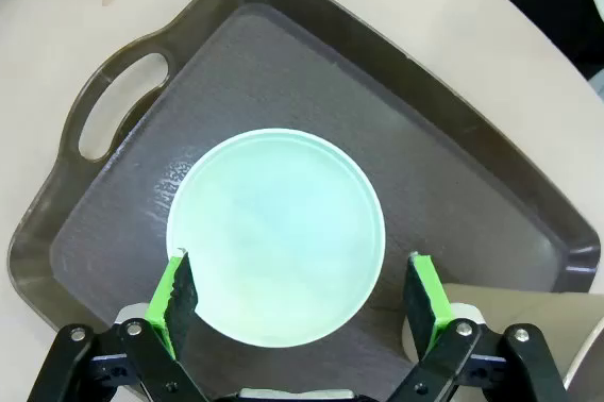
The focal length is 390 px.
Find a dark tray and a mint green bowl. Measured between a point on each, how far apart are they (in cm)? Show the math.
Dark tray: at (262, 53), depth ≈ 26.1 cm
Mint green bowl: at (275, 216), depth ≈ 20.3 cm
Difference across the image ≈ 10.4 cm
Depth difference = 26.1 - 20.3 = 5.8 cm
Distance = sqrt(difference across the image^2 + depth difference^2) = sqrt(10.4^2 + 5.8^2) = 11.9 cm
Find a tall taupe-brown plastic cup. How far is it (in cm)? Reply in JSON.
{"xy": [585, 327], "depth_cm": 9.9}
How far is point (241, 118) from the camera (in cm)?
25.2
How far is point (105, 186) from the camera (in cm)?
23.3
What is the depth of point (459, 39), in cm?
28.9
